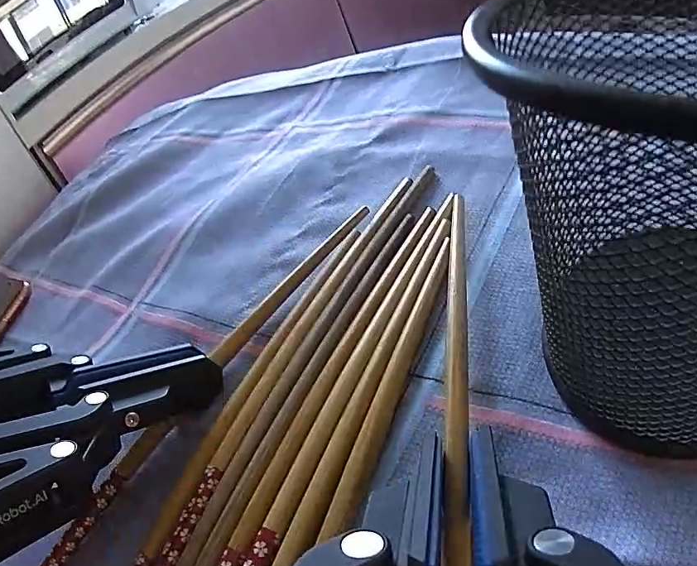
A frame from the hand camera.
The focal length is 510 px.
Let me know the depth of the spot at (276, 213). (in centimetres) -> 24.7
Need depth of the spot at (258, 21) from the camera. (in centimetres) -> 84.8
Along the viewing direction, how far away is the spot at (492, 250), in centimetres? -> 17.6
What's the camera depth reading for the spot at (535, 10), in centimetres? -> 9.6
distance camera the spot at (545, 336)
(in centimetres) -> 13.9
Of the spot at (622, 284) and the spot at (106, 227), which one is farther from the camera? -> spot at (106, 227)
